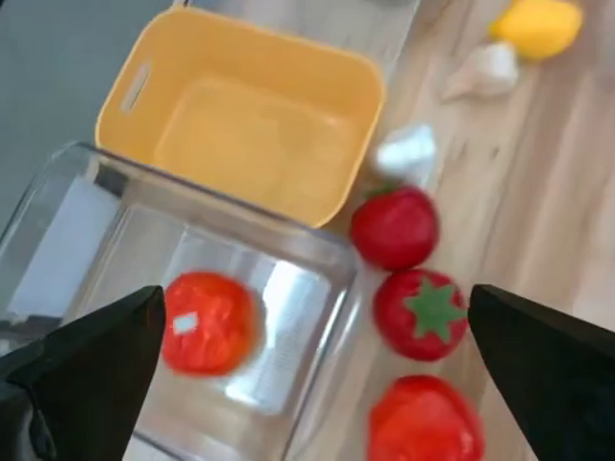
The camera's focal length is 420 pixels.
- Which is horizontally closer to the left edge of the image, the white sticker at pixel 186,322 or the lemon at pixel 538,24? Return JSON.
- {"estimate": "the white sticker"}
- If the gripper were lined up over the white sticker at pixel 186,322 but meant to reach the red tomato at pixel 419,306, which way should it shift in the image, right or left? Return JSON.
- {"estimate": "right"}
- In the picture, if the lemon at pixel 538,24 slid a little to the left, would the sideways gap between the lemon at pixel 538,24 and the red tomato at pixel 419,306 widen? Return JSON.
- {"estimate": "no"}
